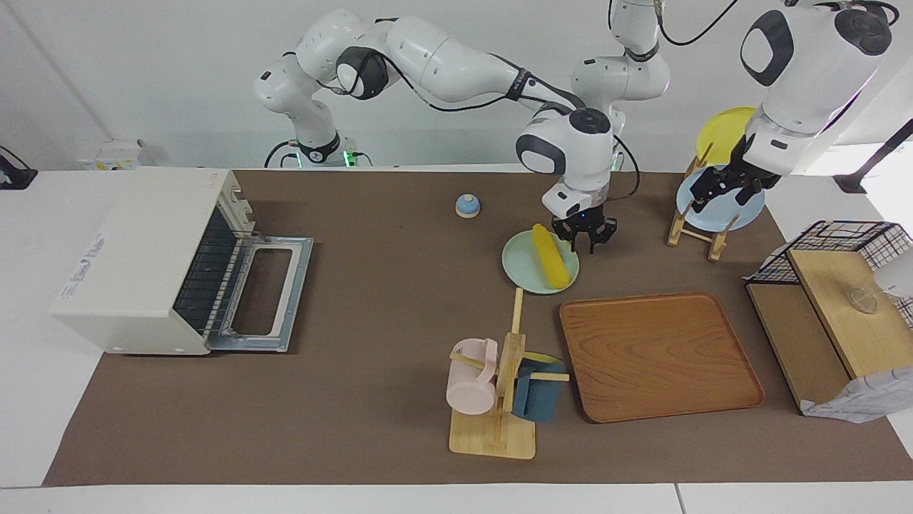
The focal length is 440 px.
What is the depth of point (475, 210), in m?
1.146
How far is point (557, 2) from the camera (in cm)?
148.0
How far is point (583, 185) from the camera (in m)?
0.813
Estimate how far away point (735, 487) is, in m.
0.789
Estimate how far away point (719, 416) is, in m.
0.859
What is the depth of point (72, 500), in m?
0.758
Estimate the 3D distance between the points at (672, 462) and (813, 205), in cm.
87.9
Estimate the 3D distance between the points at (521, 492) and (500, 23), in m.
1.440
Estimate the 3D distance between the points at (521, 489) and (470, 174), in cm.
79.9
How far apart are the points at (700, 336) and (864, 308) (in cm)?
28.0
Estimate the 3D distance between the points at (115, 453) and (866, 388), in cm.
132.3
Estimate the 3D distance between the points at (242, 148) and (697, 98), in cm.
194.6
